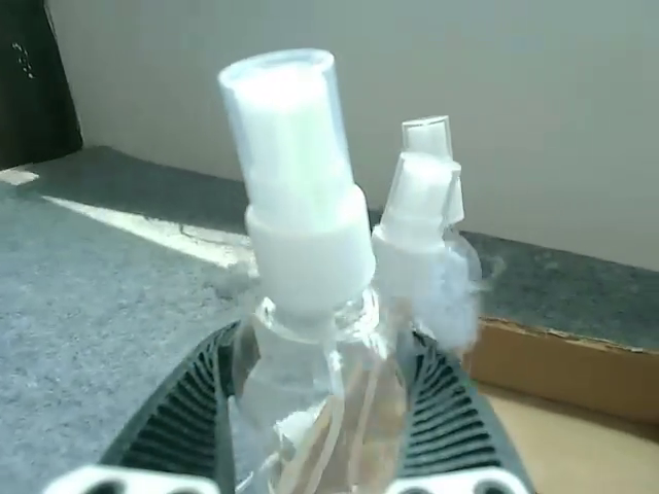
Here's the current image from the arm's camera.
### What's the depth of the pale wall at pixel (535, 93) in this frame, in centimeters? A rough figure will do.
Roughly 34 centimeters.

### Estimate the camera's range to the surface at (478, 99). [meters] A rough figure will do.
Roughly 0.36 meters.

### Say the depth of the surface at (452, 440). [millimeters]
Roughly 86 millimeters.

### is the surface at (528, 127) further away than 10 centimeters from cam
Yes.

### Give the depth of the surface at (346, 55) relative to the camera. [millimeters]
Roughly 398 millimeters.

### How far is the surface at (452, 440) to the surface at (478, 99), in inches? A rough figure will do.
Roughly 13 inches.

